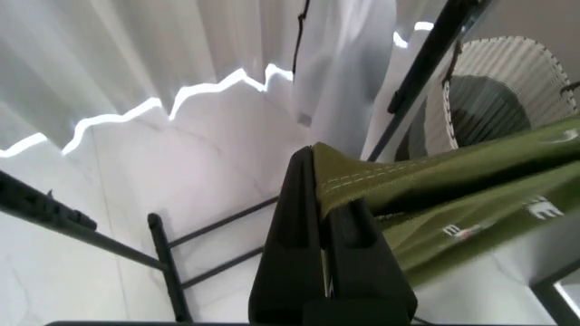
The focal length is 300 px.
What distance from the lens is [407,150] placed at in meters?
1.024

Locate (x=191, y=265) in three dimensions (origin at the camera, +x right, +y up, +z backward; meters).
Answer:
(-0.316, -0.335, -0.962)

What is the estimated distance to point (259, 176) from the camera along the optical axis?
112.3cm

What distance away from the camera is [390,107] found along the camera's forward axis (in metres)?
0.722

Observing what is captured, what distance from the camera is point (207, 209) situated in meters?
1.053

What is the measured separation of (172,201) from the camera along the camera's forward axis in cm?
106.2

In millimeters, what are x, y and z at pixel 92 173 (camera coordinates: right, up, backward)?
(-734, -35, -1097)

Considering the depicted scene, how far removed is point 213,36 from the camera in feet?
3.574

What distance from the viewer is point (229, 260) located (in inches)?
38.31

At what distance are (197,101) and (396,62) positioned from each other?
3.161 feet

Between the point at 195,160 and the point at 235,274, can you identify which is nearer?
the point at 235,274

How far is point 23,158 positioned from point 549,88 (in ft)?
5.885

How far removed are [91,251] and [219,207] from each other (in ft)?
1.444

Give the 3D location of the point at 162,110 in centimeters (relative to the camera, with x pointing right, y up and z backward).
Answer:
(-52.0, 22.5, -121.8)

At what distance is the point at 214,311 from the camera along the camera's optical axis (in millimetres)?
901

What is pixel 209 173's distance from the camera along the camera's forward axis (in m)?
1.119

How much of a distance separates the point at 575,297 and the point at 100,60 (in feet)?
5.381

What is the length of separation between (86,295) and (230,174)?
23.45 inches

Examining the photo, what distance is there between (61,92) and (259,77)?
740 mm

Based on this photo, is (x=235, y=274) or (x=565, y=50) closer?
(x=235, y=274)

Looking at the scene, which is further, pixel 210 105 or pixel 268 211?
pixel 210 105
